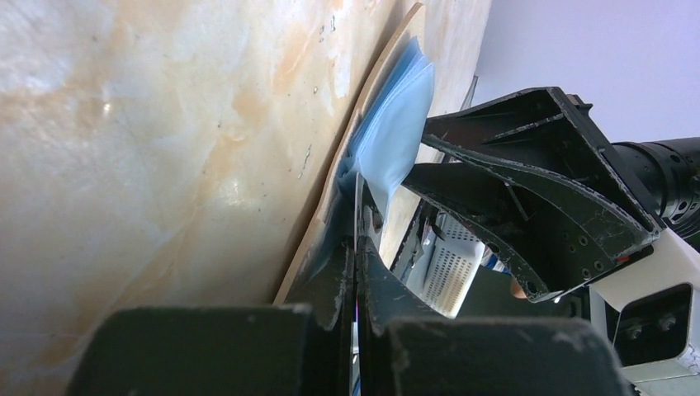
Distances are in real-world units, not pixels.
[request] So how far is the spot at (179, 141) from the spot at (503, 94)? Reply in plain English.
[reply] Best guess: 0.765 m.
[request] Between the spot at (413, 139) and the spot at (360, 76), what's the distance? Reply in plain English.
[reply] That's roughly 0.055 m.
[request] The spot at (530, 181) or the spot at (179, 141), farther from camera? Reply in plain English.
[reply] the spot at (530, 181)
[request] Which is the closer of the two, the spot at (503, 94) or the spot at (413, 139)? Reply in plain English.
[reply] The spot at (413, 139) is nearer.
[request] Is the spot at (162, 26) farther from the camera than the spot at (360, 76), or is it the other way around? Reply in plain English.
[reply] The spot at (360, 76) is the more distant one.
